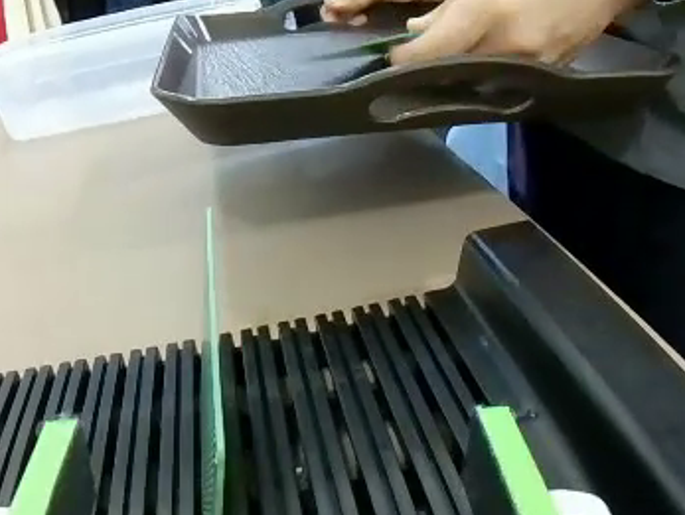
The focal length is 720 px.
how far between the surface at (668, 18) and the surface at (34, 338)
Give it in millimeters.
approx. 410 mm
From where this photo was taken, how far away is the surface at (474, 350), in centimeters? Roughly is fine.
approx. 26 cm
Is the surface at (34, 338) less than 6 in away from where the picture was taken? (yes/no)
no
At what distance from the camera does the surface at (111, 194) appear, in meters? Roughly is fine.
approx. 0.52 m
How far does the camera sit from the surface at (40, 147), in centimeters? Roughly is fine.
approx. 70 cm
